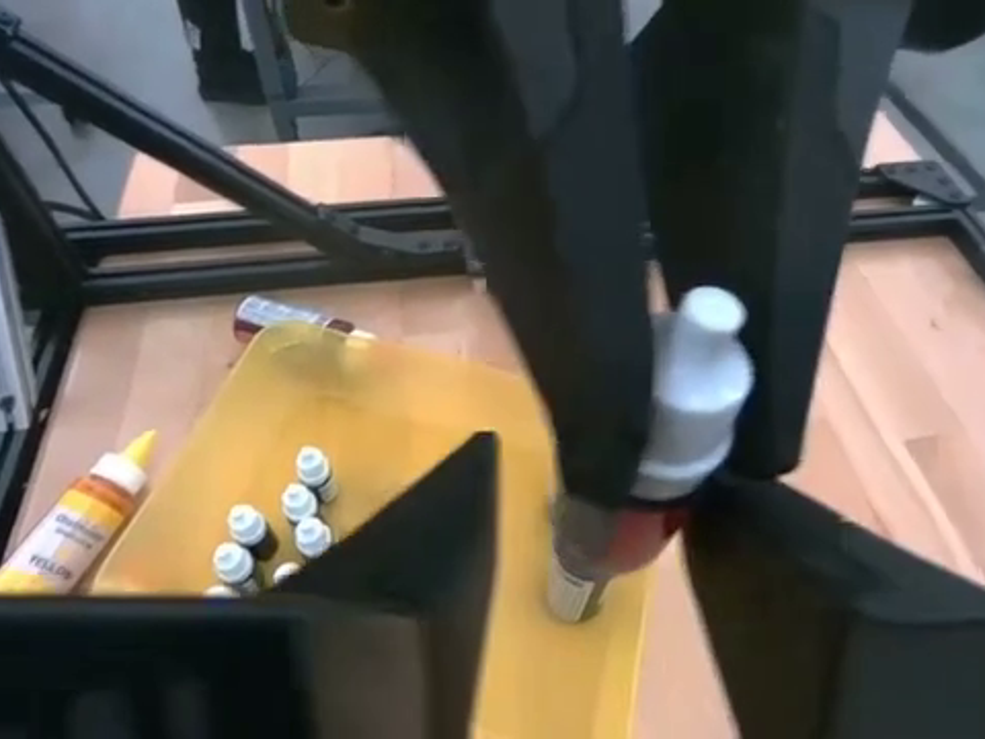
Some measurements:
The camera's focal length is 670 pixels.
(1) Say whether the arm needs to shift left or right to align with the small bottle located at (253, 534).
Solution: For the small bottle located at (253, 534), it's left.
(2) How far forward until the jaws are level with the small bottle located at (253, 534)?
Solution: 20.2 centimetres in the pointing direction.
